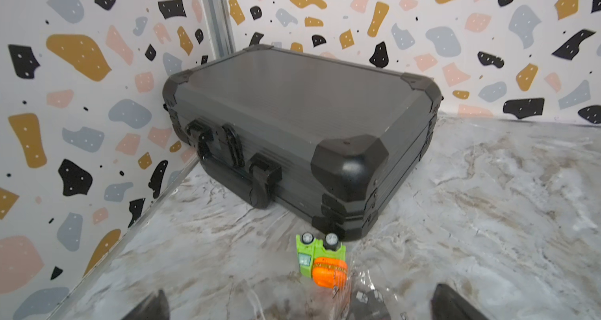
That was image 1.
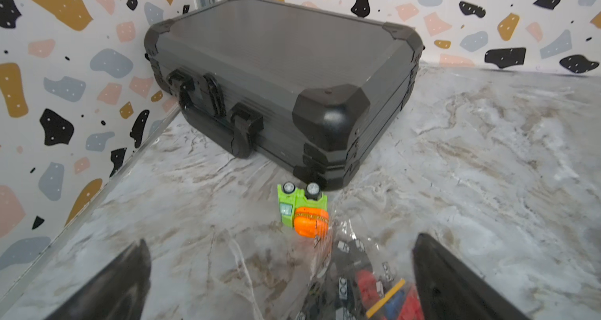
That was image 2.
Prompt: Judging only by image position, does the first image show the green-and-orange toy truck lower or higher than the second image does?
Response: Lower

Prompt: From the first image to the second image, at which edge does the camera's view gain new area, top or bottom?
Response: Bottom

